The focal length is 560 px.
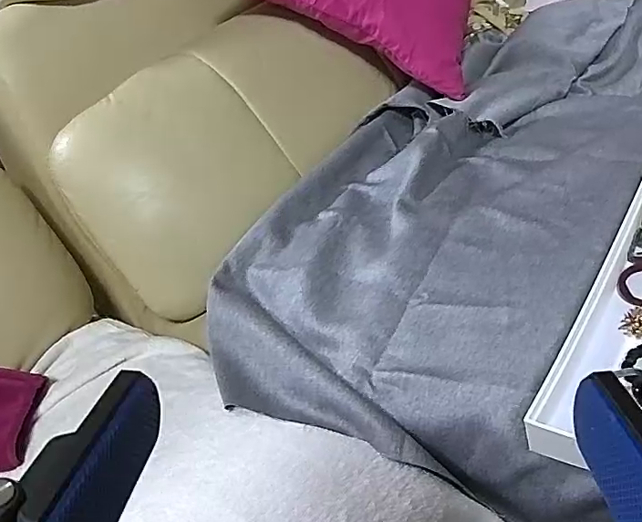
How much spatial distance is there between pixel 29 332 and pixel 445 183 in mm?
538

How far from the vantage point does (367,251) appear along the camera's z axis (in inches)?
23.22

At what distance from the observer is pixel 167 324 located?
2.279 feet

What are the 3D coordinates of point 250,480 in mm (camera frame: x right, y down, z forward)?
(-56, 171, 410)

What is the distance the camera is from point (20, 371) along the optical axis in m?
0.551

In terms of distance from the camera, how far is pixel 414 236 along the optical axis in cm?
56.8

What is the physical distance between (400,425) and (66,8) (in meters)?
0.686

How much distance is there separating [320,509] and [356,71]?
0.588m

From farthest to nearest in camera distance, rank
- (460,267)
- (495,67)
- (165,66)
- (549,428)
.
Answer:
(495,67)
(165,66)
(460,267)
(549,428)

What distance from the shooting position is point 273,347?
0.522m

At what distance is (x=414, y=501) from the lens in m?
0.390

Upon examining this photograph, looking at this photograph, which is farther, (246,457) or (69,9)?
(69,9)

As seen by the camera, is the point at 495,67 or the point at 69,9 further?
the point at 495,67

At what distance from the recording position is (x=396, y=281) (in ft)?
1.747

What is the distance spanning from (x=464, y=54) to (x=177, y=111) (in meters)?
0.425

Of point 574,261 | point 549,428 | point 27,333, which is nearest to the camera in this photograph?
point 549,428

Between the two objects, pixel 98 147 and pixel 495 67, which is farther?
pixel 495 67

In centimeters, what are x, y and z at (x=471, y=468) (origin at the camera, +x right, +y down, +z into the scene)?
(12.1, 17.2, 42.5)

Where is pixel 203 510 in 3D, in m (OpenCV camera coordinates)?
(-0.091, 0.189, 0.389)

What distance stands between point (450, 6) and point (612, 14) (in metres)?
0.277

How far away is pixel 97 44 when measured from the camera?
689mm

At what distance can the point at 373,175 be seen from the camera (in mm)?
690

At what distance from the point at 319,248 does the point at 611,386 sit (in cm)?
51.6
